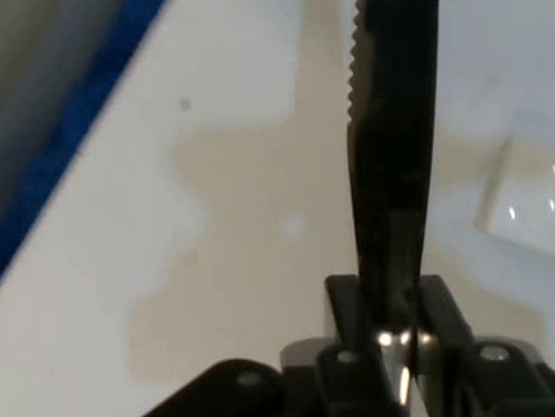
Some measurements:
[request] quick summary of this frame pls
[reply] A black gripper is holding a dark serrated blade over a white surface with beige patches, with something blue at the upper left and a glossy white object at the right edge.
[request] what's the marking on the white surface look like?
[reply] It has an irregular, blotchy beige patch.
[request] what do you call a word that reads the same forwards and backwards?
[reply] It's called a palindrome.
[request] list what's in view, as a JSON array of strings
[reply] ["black gripper", "dark knife with a serrated edge", "white surface with beige patches", "blue-edged object", "glossy white object"]
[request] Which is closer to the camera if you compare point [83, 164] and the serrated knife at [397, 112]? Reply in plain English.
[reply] It's the serrated knife at [397, 112].
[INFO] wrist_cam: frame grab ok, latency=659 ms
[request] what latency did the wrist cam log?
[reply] 659 ms
